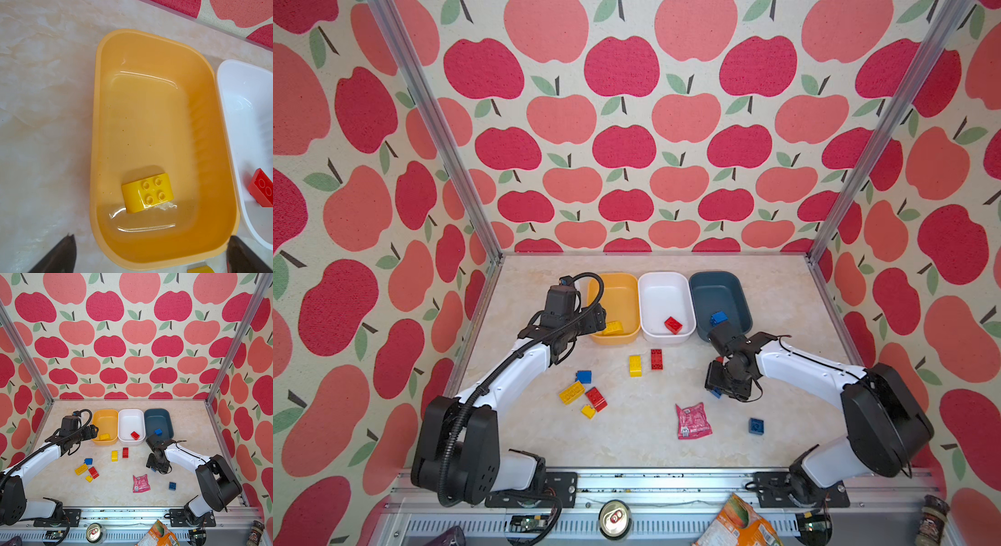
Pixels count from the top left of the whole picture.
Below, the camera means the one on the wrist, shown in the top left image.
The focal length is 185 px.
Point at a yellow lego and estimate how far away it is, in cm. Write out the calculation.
Position in the image: (148, 192)
Endpoints: (124, 199), (171, 186)
Span in pixels = √((171 - 124)² + (199 - 186)²) = 49 px
Real span ≈ 5.9 cm
Depth = focal length · real span / span in pixels = 185 · 5.9 / 49 = 22.3 cm
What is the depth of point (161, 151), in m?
0.27
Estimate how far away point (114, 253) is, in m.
0.15
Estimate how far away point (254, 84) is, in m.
0.33
